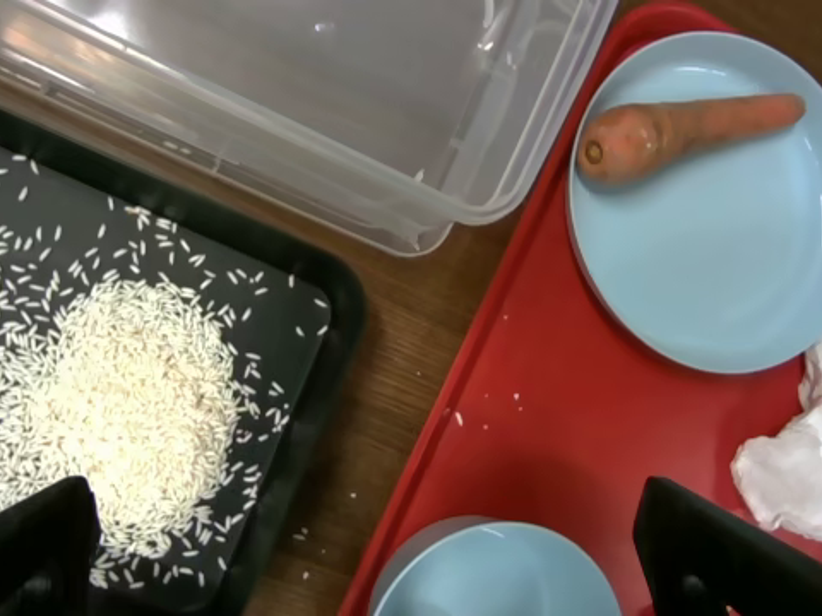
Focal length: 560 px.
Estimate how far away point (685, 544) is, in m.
0.08
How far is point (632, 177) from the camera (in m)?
0.28
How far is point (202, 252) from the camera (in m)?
0.26
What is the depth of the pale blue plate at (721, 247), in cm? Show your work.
True span ≈ 18.6 cm
Opposite edges: (683, 363), (758, 43)
Span in pixels = √((758 − 683)² + (363 − 43)²) = 329 px
Depth = focal length × true span / span in pixels = 560 × 18.6 / 329 = 31.7 cm
